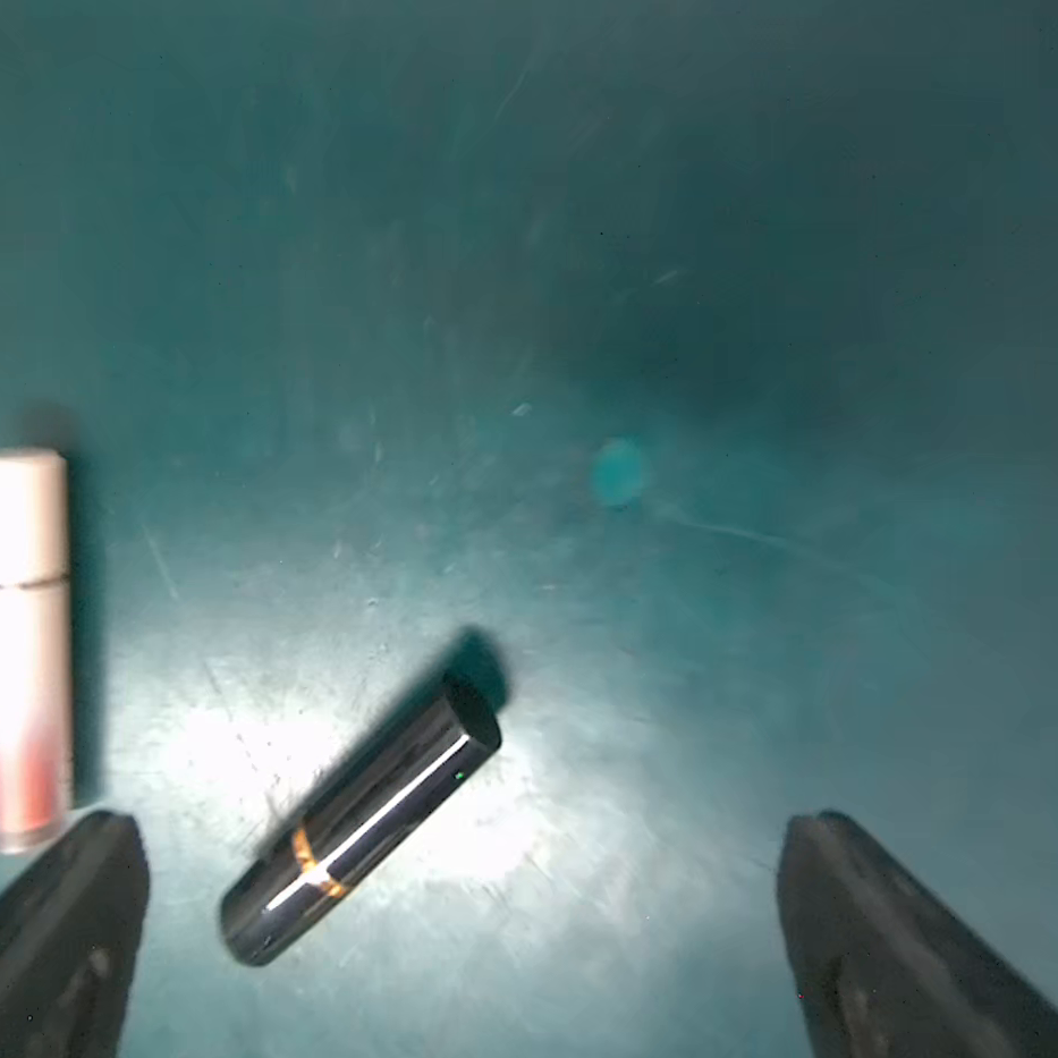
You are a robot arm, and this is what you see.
From end to end, how long is the black tube near (404, 775), in inches? A rough figure will do. Say it as you would aloud. -> Three inches
Would you say the black tube near (404, 775) is wider than 2 inches? -> No
